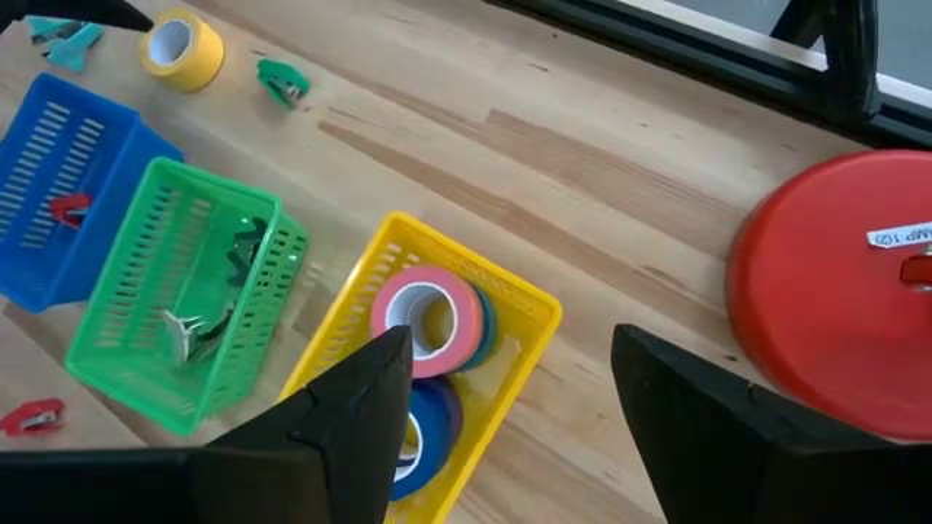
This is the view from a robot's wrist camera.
Which edge of the image, right or left, should be trimmed inward to remove the pink tape roll located at (425, 284) while keeping the yellow tape roll located at (182, 45)? -> right
Which statement about distance from the camera is true: the yellow tape roll located at (182, 45) is nearer or the pink tape roll located at (425, 284) is nearer? -> the pink tape roll is nearer
Would light from a torch held at the blue tape roll located at (428, 409) have to travel right or left across the picture to reach the yellow tape roll located at (182, 45)? -> left
